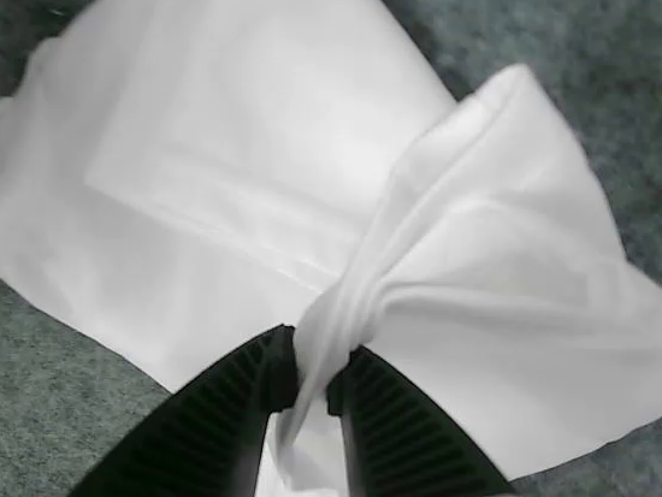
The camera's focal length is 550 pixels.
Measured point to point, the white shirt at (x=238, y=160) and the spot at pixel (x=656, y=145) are 130 mm apart.
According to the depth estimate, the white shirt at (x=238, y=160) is 164 mm from the camera.
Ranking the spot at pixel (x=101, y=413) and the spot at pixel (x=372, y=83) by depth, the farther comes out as the spot at pixel (x=101, y=413).
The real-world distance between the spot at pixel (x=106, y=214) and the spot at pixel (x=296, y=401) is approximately 92 mm.
